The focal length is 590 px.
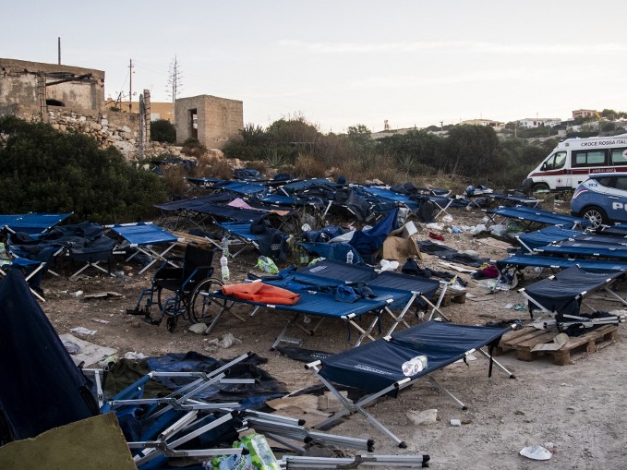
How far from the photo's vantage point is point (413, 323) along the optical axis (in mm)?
6907

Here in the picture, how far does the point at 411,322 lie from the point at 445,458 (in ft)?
11.1

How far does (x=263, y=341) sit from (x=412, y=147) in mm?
20693

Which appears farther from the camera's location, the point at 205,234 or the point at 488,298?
the point at 205,234

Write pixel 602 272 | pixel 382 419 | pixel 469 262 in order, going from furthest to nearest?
pixel 469 262 > pixel 602 272 > pixel 382 419

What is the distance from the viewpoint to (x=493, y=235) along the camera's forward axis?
12.2 m

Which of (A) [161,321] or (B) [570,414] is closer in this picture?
(B) [570,414]

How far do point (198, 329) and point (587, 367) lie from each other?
3.88m

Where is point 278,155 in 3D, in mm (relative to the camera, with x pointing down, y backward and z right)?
(-2842, -21170, -1246)

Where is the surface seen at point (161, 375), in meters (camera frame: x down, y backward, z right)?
(1.08, -4.62, -1.17)

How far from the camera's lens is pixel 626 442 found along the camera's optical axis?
359cm

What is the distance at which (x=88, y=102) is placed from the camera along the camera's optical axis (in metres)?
21.7

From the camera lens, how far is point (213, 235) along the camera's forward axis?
10794 mm

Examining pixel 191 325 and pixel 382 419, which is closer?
pixel 382 419

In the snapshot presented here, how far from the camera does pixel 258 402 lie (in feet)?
13.7

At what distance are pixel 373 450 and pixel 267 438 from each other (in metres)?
0.66

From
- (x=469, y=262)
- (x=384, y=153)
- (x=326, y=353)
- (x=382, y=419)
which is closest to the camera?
(x=382, y=419)

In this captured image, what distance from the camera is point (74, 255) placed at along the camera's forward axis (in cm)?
808

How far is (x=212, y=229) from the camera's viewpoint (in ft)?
37.9

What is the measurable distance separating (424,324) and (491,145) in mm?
21588

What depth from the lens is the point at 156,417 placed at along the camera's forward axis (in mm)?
3818

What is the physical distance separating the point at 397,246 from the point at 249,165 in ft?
35.3

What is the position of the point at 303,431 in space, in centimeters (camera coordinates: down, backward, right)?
(123, -377, -6)
